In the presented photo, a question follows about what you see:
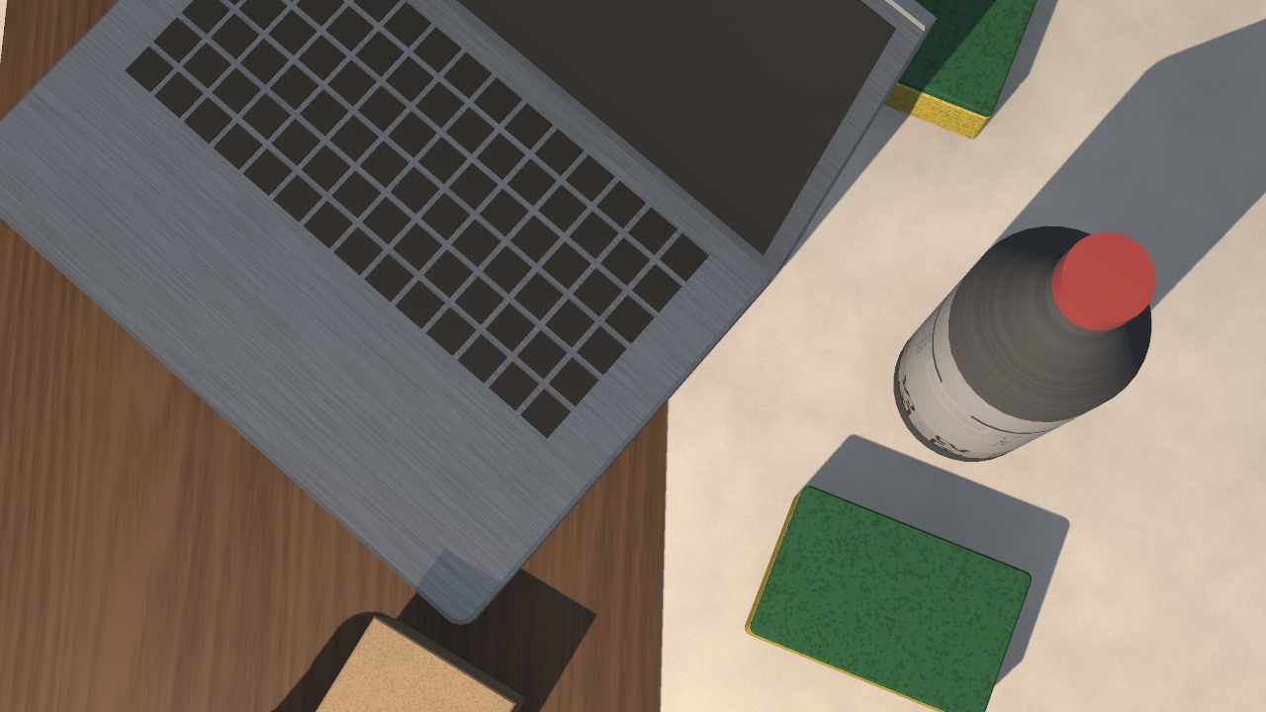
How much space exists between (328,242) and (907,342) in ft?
0.875

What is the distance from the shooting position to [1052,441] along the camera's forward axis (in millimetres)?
710

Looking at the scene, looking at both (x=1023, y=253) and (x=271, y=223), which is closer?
(x=1023, y=253)

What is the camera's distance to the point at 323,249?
71.4 centimetres

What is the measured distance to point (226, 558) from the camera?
0.701 meters

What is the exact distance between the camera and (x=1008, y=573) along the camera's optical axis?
0.660 meters

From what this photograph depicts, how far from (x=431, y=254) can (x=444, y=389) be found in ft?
0.204

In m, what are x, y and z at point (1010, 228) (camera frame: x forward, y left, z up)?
(0.728, -0.175, 0.059)

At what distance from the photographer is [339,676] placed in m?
0.634

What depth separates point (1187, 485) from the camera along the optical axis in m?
0.706

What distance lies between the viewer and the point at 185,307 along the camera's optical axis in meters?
0.710

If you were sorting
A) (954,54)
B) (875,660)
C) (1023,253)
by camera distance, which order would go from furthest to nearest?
1. (954,54)
2. (875,660)
3. (1023,253)

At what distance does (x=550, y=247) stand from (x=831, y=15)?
0.201 meters

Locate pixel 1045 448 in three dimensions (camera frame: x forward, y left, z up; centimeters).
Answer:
(70.9, -18.7, -4.2)

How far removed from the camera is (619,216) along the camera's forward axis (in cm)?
71.5

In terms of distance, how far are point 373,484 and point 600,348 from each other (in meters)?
0.118

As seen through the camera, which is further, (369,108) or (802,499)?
(369,108)
